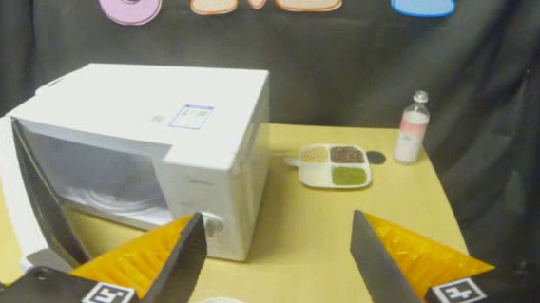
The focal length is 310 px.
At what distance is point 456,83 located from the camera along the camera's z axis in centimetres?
64.2

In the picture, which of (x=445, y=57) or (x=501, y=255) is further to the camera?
(x=501, y=255)

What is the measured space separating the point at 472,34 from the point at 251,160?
0.605 metres

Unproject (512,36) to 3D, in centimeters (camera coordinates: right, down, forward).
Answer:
(60.7, -28.2, 51.9)

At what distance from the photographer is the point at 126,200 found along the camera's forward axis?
20.15 inches

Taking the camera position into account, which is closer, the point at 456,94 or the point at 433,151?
the point at 456,94

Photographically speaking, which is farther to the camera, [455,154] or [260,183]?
[455,154]

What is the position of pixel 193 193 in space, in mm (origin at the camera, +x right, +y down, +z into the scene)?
(-90, 59, 352)

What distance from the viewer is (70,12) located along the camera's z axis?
695 mm

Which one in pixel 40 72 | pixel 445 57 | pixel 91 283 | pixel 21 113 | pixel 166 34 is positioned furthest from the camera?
pixel 40 72

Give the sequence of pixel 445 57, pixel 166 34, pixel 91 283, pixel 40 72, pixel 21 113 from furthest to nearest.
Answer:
1. pixel 40 72
2. pixel 166 34
3. pixel 445 57
4. pixel 21 113
5. pixel 91 283

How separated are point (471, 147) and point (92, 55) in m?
1.183

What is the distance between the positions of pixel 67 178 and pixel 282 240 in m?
0.435

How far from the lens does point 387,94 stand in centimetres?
70.7

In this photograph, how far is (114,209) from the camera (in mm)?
491

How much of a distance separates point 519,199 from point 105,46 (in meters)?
1.321

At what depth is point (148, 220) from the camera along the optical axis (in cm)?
48.5

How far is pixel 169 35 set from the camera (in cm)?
70.0

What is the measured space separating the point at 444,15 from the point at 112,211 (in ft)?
2.742

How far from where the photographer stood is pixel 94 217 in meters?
0.526

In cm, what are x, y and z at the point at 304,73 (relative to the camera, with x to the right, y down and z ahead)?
(8.5, -21.4, 71.2)

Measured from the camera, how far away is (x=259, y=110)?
1.515ft

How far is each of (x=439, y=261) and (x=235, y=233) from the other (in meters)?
0.327
